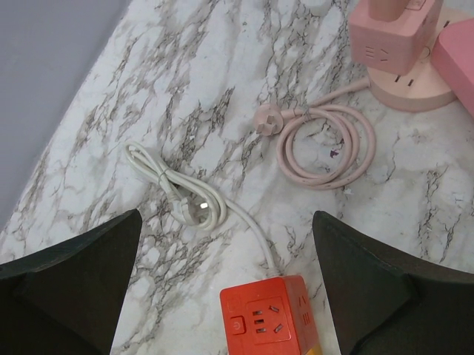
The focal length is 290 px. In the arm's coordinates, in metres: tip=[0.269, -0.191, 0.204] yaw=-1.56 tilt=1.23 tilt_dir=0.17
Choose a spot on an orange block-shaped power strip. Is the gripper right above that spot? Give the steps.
Orange block-shaped power strip: pixel (269, 319)
Going straight down, the gripper lands at: (307, 249)
Offset right in the image ≈ -0.015 m
Offset up in the image ≈ -0.060 m
Image right, in the arm's axes = (cos(yaw), sin(yaw)) = (cos(-1.56), sin(-1.56)) = (0.011, -1.000)
Image up, in the arm's axes = (-sin(yaw), cos(yaw)) = (1.000, 0.011)
Move = offset right × image right + offset up × image up = -0.015 × (0.011, -1.000) + (-0.060) × (1.000, 0.011) = (-0.060, 0.014) m
New position = tip + move = (0.269, -0.191) + (-0.060, 0.014) = (0.209, -0.177) m
Length of the move = √((-0.060)² + 0.014²) = 0.062 m
Lined up (within 0.02 m)? 0.062 ≥ 0.02, so no
